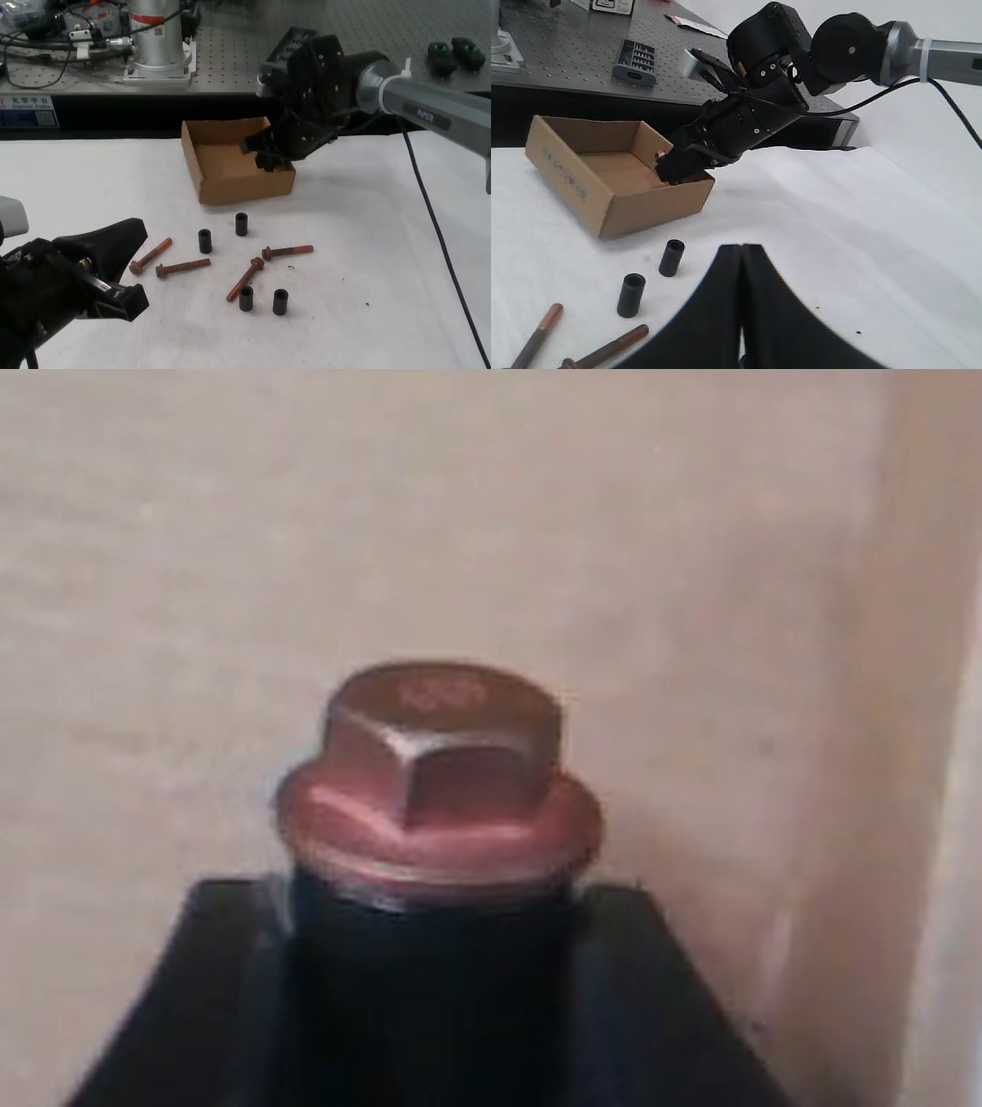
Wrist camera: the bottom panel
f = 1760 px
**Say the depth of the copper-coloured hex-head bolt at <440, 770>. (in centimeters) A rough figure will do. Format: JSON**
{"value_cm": 10}

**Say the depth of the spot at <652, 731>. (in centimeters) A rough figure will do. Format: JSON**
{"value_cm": 14}

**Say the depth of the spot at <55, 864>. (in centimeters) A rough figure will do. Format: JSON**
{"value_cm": 14}

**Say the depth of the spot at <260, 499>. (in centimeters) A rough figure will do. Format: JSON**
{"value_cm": 14}

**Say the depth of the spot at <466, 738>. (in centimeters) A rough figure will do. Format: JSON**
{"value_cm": 10}

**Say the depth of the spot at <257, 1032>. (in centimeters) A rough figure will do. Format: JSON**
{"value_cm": 9}

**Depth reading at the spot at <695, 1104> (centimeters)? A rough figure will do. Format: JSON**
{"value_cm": 8}

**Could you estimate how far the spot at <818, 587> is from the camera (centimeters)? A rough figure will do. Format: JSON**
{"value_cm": 14}

